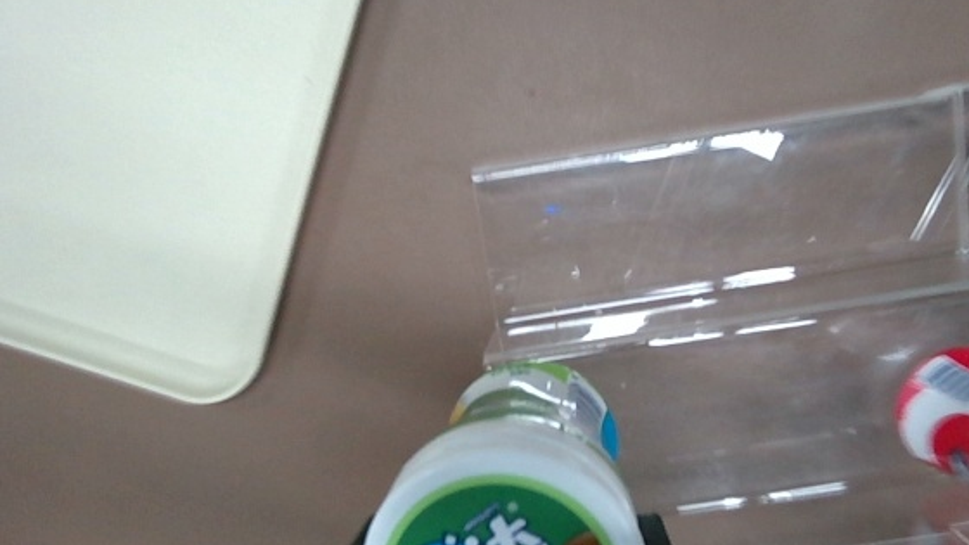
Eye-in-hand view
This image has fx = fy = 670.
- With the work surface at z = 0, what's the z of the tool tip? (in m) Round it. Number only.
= 0.20
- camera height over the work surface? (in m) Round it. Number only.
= 0.35
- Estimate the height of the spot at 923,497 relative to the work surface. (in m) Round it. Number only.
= 0.00
